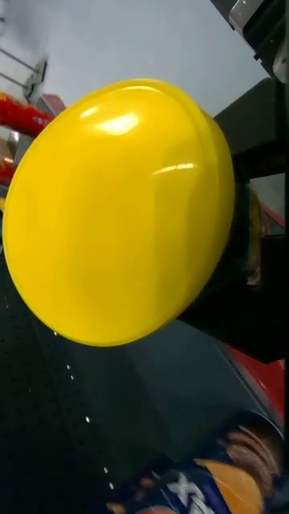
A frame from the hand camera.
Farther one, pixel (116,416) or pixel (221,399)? Pixel (116,416) sits farther back.
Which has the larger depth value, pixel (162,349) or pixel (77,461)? Pixel (77,461).
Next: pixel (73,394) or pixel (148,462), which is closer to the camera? Pixel (148,462).
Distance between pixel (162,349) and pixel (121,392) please Estimated: 12.0 cm.
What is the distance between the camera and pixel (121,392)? Roughly 40.3 cm from the viewpoint.
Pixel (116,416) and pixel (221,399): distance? About 20.5 cm apart.
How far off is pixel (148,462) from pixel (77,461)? Somewhere around 11.5 cm.
